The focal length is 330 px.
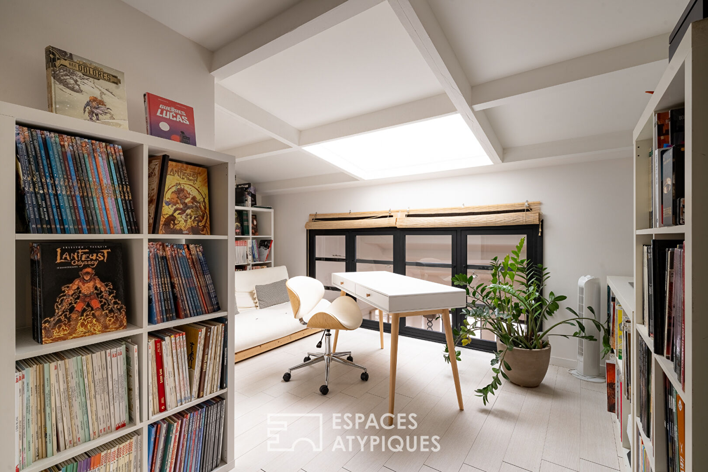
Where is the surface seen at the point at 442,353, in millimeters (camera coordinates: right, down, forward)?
(939, 1252, 3541)

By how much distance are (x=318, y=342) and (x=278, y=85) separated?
8.94 ft

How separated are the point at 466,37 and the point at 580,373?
299 centimetres

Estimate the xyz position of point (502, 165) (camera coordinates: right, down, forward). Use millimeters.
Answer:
(1451, -688, 3236)

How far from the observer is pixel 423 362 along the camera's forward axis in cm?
329

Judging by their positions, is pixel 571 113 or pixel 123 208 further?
pixel 571 113

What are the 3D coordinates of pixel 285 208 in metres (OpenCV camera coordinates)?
(-1.07, -0.44, 5.21)

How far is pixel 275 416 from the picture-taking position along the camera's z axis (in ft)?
7.57

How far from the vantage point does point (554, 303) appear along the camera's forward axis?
280 centimetres

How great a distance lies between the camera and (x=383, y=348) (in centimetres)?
372

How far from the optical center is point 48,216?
108 centimetres

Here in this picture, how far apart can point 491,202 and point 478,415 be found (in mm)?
2116

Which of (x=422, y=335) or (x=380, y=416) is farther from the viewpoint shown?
(x=422, y=335)

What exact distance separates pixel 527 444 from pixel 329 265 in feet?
11.1

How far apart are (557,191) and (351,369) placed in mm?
2613

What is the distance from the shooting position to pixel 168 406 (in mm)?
1408

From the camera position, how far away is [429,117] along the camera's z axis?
2232 mm

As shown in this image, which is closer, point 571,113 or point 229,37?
point 229,37

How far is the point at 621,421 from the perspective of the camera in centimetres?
185

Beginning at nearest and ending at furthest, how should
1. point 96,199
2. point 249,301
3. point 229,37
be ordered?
1. point 96,199
2. point 229,37
3. point 249,301

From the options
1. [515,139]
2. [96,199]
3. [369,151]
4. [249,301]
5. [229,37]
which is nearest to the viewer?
[96,199]

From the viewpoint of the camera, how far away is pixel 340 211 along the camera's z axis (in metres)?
4.66

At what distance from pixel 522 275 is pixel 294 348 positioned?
2.53m
